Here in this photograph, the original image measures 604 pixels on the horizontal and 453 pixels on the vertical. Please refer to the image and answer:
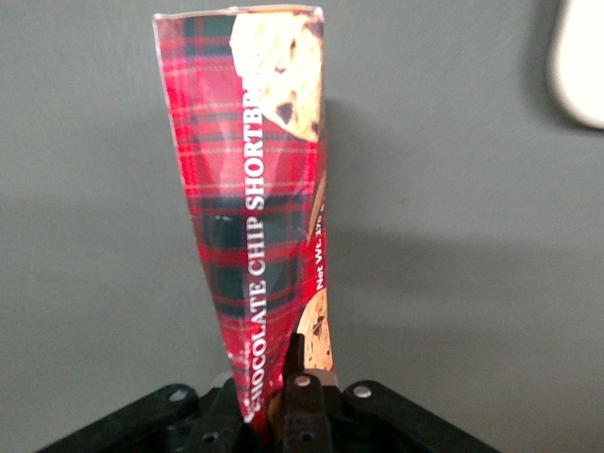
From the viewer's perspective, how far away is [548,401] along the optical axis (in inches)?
9.52

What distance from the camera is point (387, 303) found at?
0.736ft

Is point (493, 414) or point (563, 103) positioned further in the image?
point (493, 414)

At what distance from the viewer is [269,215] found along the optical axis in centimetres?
8.4

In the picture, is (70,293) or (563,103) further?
(70,293)

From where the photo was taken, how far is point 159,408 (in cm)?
10.2

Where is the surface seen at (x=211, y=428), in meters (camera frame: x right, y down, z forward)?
(-0.022, 0.048, 0.088)

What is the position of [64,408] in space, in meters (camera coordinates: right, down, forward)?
(-0.160, 0.118, 0.243)

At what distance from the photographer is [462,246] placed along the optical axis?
21.5 cm

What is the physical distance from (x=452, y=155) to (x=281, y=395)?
158 millimetres

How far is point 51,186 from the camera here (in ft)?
0.677

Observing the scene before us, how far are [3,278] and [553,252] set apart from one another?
331mm

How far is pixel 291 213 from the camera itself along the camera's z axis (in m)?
0.087

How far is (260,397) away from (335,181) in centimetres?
13.3

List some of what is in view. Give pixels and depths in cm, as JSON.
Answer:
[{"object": "box", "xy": [259, 188], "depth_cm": 8.1}, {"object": "tray", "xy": [579, 65], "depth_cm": 18.9}]

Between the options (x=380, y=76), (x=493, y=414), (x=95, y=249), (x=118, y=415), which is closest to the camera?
(x=118, y=415)

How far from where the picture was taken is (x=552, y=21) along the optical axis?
0.186 metres

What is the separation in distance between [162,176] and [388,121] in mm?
129
